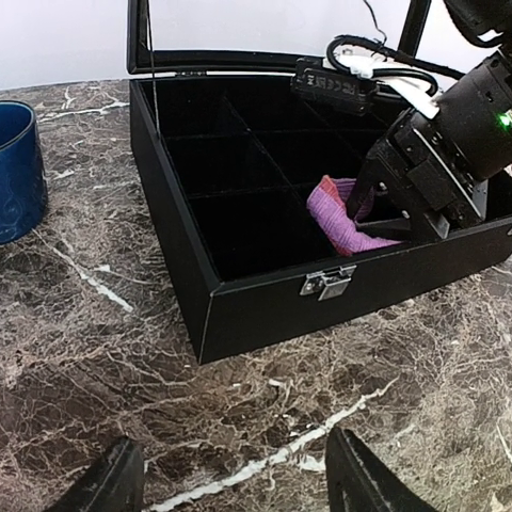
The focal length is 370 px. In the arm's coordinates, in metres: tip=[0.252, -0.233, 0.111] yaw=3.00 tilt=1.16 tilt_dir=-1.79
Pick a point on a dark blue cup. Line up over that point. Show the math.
Dark blue cup: pixel (4, 155)
Going straight down, the gripper lands at: (203, 487)
Offset right in the picture ≈ -0.143 m
Offset up in the picture ≈ 0.164 m
Picture right, in the arm's axes = (cos(yaw), sin(yaw)) = (cos(3.00), sin(3.00)) = (-0.990, 0.141)
Picture up, in the arm's axes = (-sin(yaw), cos(yaw)) = (-0.141, -0.990)
Move = offset right * picture right + offset up * picture up = -0.143 * (-0.990, 0.141) + 0.164 * (-0.141, -0.990) = (0.118, -0.183) m
New position = tip + move = (0.252, -0.233) + (0.118, -0.183) = (0.370, -0.416) m
Distance to move = sqrt(0.118^2 + (-0.183)^2) = 0.218 m
Lined up before the move (within 0.02 m)? 0.218 >= 0.02, so no
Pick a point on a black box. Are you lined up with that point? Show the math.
Black box: pixel (239, 157)
Going straight down, the gripper lands at: (203, 487)
Offset right in the picture ≈ 0.019 m
Offset up in the picture ≈ 0.241 m
Picture right, in the arm's axes = (cos(yaw), sin(yaw)) = (cos(3.00), sin(3.00)) = (-0.990, 0.141)
Picture up, in the arm's axes = (-sin(yaw), cos(yaw)) = (-0.141, -0.990)
Move = offset right * picture right + offset up * picture up = 0.019 * (-0.990, 0.141) + 0.241 * (-0.141, -0.990) = (-0.053, -0.236) m
New position = tip + move = (0.252, -0.233) + (-0.053, -0.236) = (0.199, -0.469) m
Distance to move = sqrt((-0.053)^2 + (-0.236)^2) = 0.242 m
Lined up (within 0.02 m)? 0.242 >= 0.02, so no
